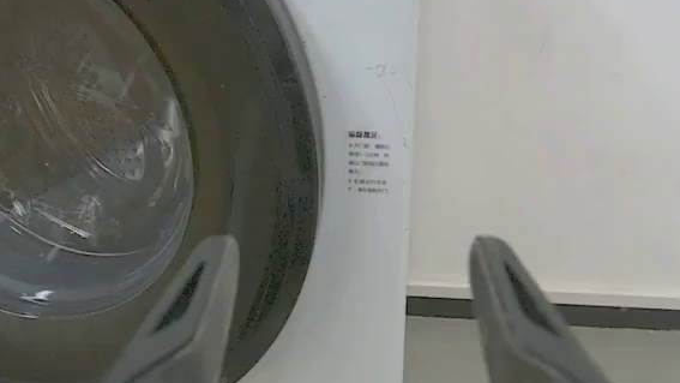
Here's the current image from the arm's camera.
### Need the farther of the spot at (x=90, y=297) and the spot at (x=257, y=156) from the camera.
the spot at (x=90, y=297)

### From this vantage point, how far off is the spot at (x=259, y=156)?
38.5 centimetres

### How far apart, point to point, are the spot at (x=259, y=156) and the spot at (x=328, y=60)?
7.9 centimetres

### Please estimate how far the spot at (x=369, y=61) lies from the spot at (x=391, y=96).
2.7 centimetres

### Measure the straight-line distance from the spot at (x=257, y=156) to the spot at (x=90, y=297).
23.5 centimetres

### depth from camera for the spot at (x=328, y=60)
39.6 centimetres

